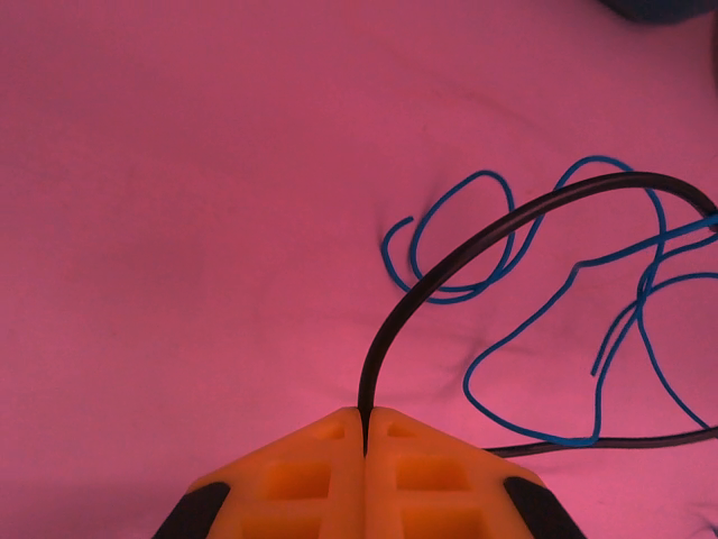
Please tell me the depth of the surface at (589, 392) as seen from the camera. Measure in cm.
Around 17.8 cm
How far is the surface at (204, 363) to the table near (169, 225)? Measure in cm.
Around 3.7 cm
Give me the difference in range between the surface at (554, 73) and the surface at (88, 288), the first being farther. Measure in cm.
Around 7.1 cm
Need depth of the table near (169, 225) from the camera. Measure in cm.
Around 11.2 cm
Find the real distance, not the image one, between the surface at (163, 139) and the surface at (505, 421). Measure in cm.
Around 14.2 cm
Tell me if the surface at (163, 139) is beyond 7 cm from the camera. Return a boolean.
True
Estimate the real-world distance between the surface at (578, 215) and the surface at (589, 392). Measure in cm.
Around 7.2 cm
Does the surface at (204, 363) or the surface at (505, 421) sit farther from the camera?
The surface at (505, 421)
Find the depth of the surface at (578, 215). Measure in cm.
Around 17.9 cm
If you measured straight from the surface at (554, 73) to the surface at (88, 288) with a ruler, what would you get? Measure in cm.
Around 18.0 cm
